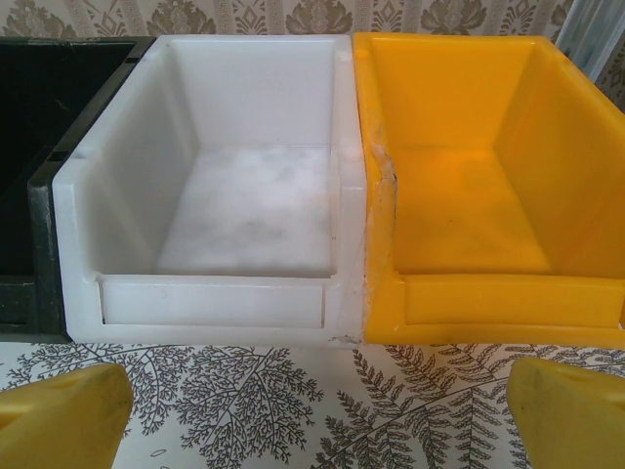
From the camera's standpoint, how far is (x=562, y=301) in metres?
0.151

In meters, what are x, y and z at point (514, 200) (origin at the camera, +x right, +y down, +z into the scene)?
(0.128, -0.022, 0.245)

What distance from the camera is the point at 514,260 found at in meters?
0.214

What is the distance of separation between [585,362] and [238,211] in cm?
20.2

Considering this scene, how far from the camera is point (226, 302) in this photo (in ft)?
0.497

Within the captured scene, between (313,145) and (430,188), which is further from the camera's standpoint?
(313,145)

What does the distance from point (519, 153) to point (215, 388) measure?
22.6 cm

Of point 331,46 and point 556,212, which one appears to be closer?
point 556,212

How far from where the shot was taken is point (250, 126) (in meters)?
0.278

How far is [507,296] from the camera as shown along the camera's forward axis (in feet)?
0.494

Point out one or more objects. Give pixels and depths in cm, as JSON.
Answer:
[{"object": "orange-yellow bin", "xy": [498, 304], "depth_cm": 15.1}, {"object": "black bin", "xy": [49, 195], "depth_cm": 14.5}, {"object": "white bin", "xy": [209, 304], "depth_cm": 15.1}]

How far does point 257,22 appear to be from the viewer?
1.280 feet

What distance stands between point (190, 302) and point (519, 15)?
1.475ft

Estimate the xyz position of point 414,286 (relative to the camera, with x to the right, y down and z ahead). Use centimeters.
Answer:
(3.9, 2.1, 14.9)

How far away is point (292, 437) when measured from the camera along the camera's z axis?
6.16 inches

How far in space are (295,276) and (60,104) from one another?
20.6 cm

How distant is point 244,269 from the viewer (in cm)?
21.4
